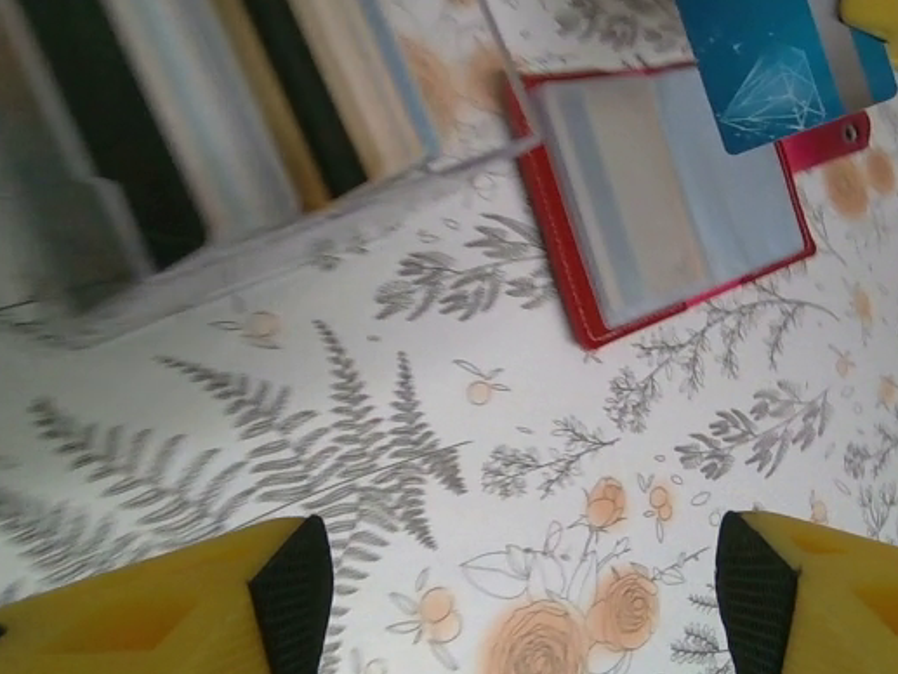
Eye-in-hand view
what in-plane offset gets the end effector aligned with the rack at x=212, y=106 in the wrist cam view
=> 2.6 inches to the left and 1.8 inches up, roughly.
what in-plane offset gets the end effector aligned with the blue card at x=766, y=9 in the wrist cam view
=> 3.1 inches to the right and 2.4 inches up, roughly.
How far ahead of your fingertips is the blue card at x=766, y=9, counting only the way the gripper faces?
=> 6.3 inches forward.
